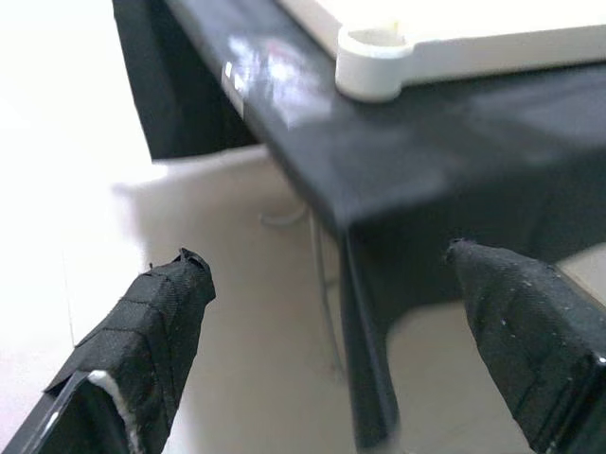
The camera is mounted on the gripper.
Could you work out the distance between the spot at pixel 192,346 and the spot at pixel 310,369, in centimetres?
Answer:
82.3 centimetres.
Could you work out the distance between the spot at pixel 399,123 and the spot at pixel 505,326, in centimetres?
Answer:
25.8 centimetres.
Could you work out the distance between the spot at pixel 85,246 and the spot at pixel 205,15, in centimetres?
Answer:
80.0 centimetres.
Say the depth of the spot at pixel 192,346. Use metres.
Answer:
0.090 metres.
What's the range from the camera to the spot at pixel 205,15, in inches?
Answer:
17.4 inches.
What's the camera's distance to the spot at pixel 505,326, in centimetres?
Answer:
7.9 centimetres.
